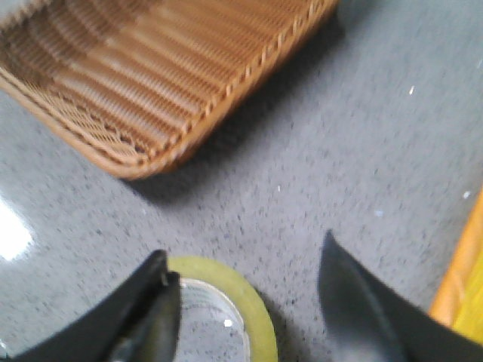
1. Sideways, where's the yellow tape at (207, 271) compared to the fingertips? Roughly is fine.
From here, 0.02m left.
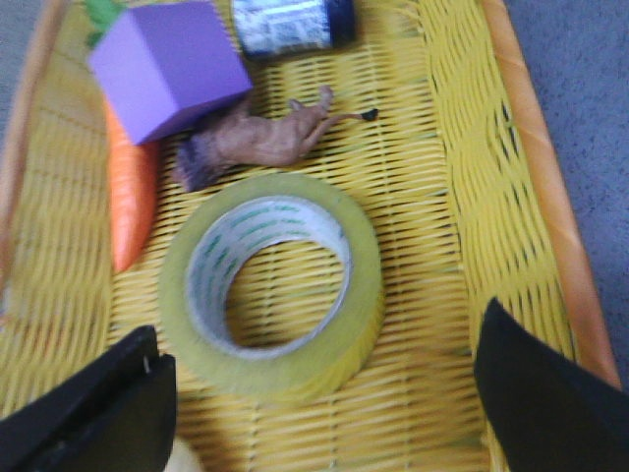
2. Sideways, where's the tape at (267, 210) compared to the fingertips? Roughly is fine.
From here, 0.03m left.
